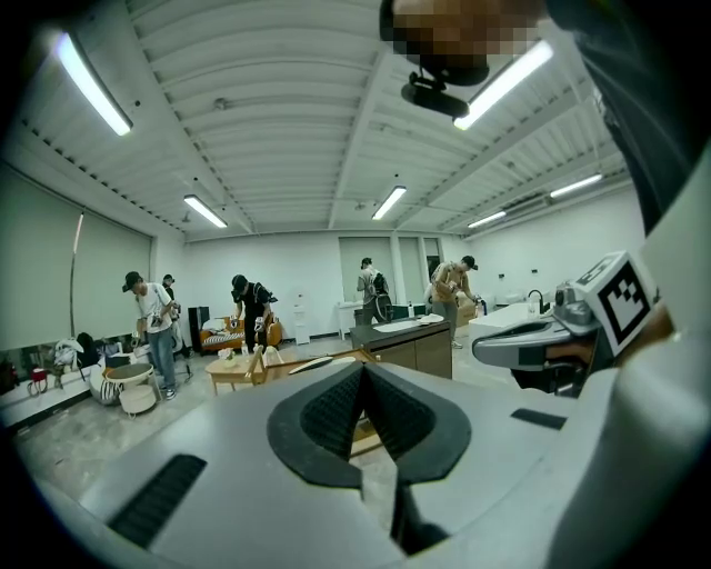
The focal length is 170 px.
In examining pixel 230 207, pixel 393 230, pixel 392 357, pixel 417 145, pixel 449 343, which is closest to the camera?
pixel 392 357

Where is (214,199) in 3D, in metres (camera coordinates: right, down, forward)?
(-2.466, -1.412, 2.158)

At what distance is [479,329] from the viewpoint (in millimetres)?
1618

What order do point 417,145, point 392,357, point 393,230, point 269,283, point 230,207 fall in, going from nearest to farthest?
point 392,357 → point 417,145 → point 230,207 → point 269,283 → point 393,230

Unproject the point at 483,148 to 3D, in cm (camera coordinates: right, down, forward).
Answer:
(172.3, -187.4, 164.8)

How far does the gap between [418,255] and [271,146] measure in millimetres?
4557

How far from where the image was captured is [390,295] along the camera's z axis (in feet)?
15.098

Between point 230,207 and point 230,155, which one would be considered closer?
point 230,155

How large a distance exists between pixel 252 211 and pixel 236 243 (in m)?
1.102

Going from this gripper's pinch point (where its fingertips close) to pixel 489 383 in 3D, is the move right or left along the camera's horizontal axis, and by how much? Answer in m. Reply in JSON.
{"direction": "right", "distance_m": 1.298}

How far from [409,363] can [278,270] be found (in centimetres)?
353.4

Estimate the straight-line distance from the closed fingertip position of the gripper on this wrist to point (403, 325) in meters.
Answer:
1.381

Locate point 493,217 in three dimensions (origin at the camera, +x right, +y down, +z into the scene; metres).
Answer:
(3.387, -1.656, 3.452)

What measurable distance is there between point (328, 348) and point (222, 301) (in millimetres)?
2724

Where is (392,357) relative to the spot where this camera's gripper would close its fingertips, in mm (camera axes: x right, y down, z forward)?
(223, 480, 1015)

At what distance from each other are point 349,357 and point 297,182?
257.6 cm

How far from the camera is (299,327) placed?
349.3 cm

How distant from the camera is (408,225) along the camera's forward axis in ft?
15.209

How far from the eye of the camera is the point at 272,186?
2.270m

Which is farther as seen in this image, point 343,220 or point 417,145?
point 343,220

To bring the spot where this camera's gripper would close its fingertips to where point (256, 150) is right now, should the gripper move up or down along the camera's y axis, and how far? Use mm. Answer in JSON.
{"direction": "up", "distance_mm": 1620}

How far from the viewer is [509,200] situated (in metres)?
2.753

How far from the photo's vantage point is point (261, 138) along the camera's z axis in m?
1.350

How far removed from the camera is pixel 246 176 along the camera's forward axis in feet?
6.192

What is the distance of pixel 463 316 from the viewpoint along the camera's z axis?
3.360 meters

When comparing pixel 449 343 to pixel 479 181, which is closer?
pixel 449 343

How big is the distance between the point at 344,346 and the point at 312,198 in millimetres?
2893
